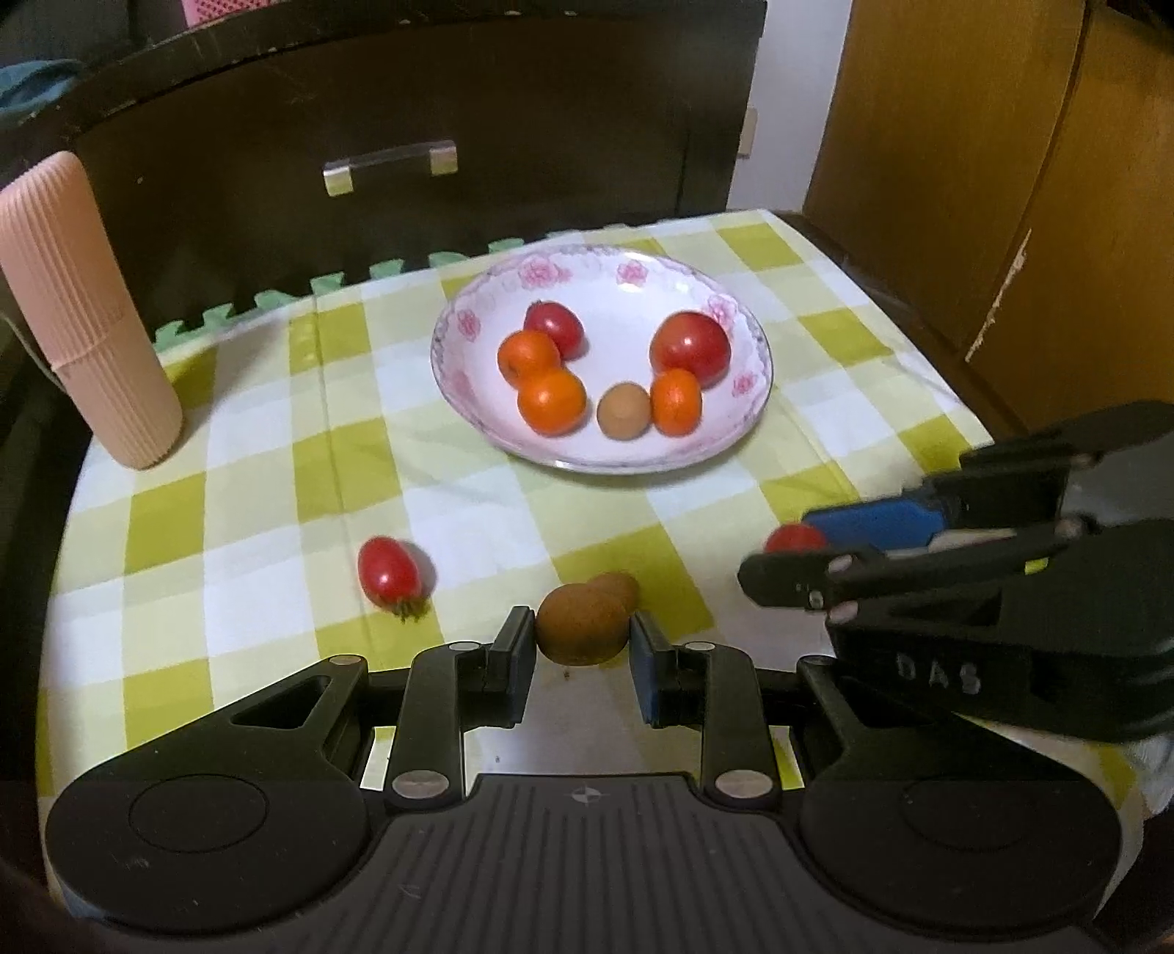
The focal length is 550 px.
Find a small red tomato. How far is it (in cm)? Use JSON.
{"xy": [690, 343], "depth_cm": 27.3}
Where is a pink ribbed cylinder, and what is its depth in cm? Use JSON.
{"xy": [119, 412], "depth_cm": 21.4}
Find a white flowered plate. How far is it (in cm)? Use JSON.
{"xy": [621, 293], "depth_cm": 33.8}
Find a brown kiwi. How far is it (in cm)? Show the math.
Location: (580, 621)
Edges: (582, 583), (582, 665)
Size in pixels = 665 - 583 = 82 px
True size ~ 2.3 cm
Distance = focal length * true size / size in pixels = 550 * 2.3 / 82 = 15.4 cm
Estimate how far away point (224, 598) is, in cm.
21.7
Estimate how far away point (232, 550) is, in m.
0.231
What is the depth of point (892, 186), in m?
0.673
